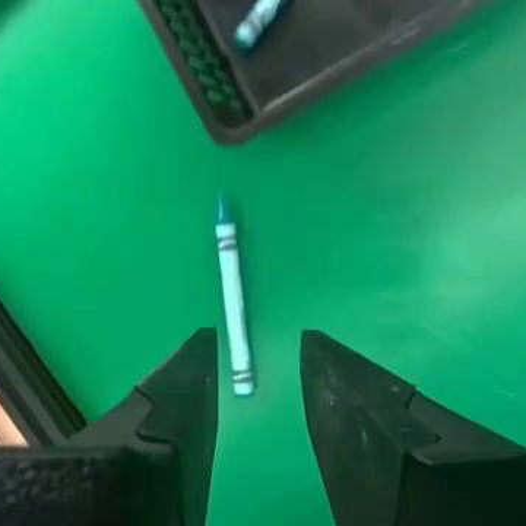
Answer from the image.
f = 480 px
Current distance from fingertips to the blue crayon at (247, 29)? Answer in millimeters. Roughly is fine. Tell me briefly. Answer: The blue crayon at (247, 29) is 145 mm away.
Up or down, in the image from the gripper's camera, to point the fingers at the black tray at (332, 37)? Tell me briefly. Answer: Move the hand up.
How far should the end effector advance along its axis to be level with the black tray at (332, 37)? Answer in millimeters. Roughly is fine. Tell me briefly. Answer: About 119 mm, forward only.
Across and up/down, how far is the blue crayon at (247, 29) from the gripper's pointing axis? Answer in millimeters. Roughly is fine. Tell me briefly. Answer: You'd move 2 mm right and 81 mm up.
